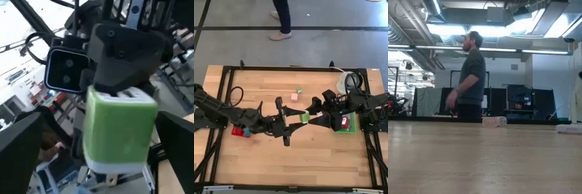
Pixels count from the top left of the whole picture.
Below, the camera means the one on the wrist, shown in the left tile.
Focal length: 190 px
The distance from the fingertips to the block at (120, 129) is 1.2 cm.
